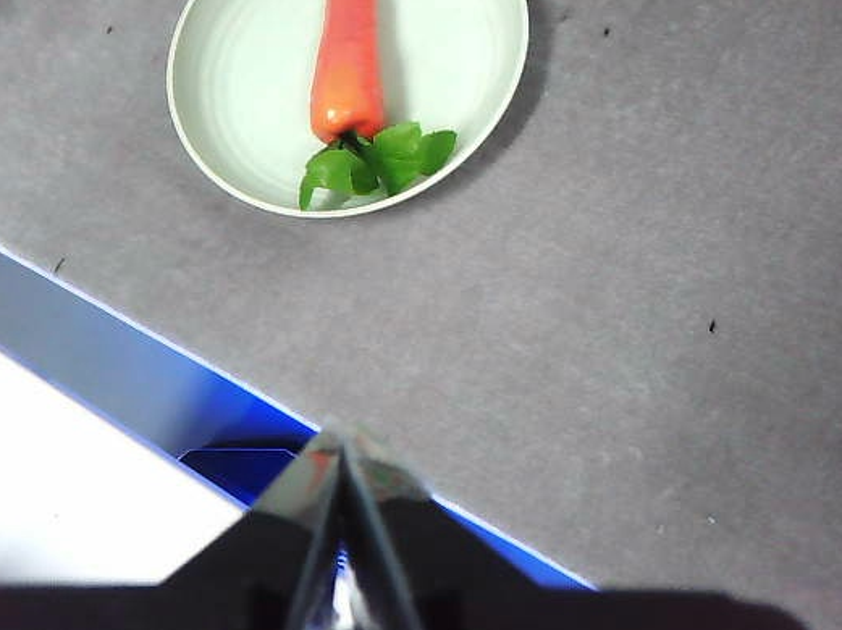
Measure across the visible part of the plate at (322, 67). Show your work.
Physical size ≈ 19.7 cm
Edges: (167, 67), (521, 67)
Size in pixels = 521 - 167 = 354 px
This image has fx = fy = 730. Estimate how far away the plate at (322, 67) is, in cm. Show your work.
Distance = focal length × physical size / size in pixels = 730 × 19.7 / 354 = 40.6 cm
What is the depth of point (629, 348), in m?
0.337
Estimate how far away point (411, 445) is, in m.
0.349
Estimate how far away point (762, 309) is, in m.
0.327
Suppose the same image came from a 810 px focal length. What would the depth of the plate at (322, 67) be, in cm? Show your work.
Distance = focal length × physical size / size in pixels = 810 × 19.7 / 354 = 45.1 cm
